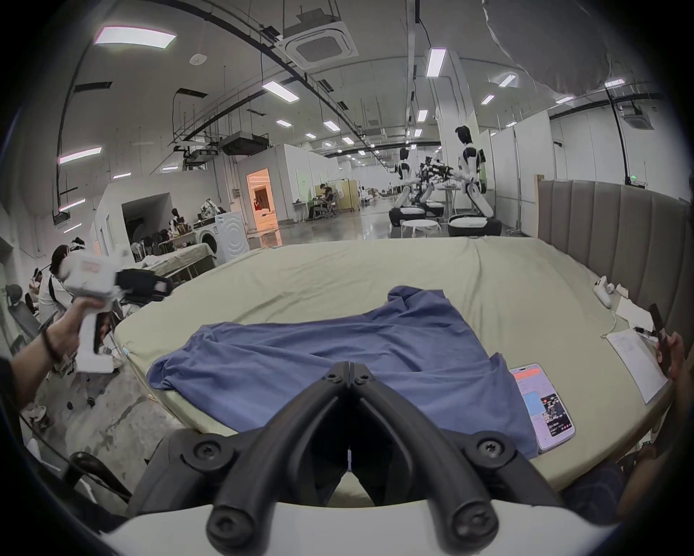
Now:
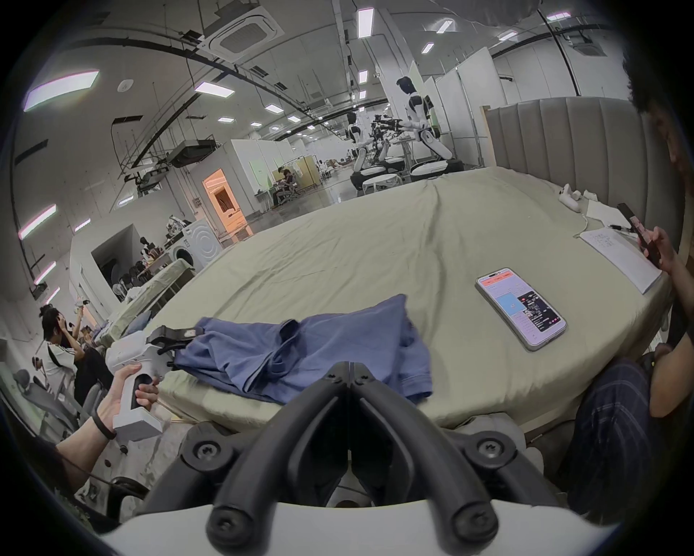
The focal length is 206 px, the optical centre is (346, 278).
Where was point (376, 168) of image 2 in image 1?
[415, 209]
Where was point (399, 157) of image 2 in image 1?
[440, 202]
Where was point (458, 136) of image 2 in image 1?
[501, 194]
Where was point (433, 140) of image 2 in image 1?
[477, 195]
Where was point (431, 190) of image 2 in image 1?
[472, 252]
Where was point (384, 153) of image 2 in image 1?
[426, 196]
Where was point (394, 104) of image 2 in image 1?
[446, 149]
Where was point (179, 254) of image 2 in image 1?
[205, 238]
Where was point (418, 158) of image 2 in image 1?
[458, 208]
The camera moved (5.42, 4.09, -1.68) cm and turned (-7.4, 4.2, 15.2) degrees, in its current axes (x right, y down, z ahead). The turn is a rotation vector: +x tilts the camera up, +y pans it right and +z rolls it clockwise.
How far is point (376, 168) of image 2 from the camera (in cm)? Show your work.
In image 1: (415, 209)
Lens distortion: too large to triangulate
Depth ≈ 360.6 cm
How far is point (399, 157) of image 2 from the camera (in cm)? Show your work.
In image 1: (440, 202)
Lens distortion: too large to triangulate
Depth ≈ 463.8 cm
